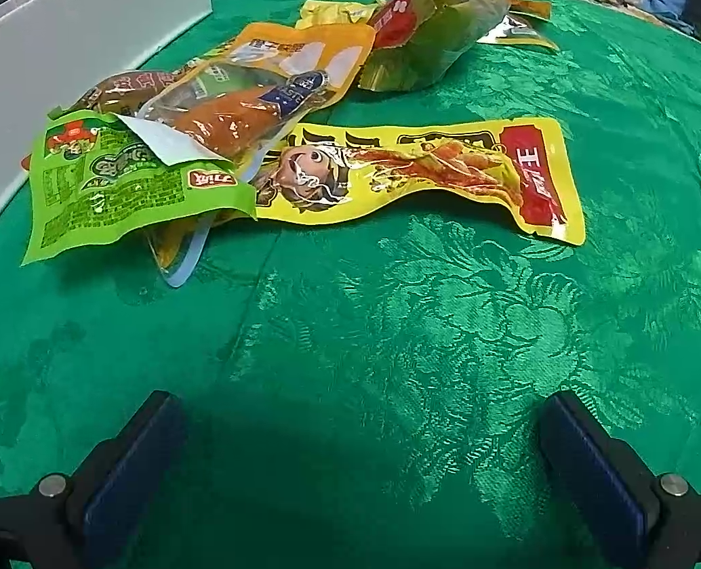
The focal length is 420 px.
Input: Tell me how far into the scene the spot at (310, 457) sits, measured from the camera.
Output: 10.3 cm
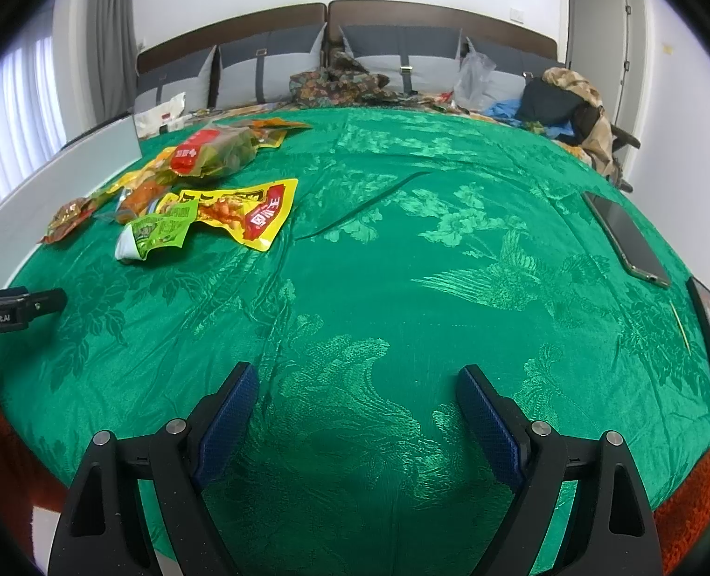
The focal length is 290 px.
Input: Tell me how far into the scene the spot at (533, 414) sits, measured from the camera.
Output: 9.8 cm
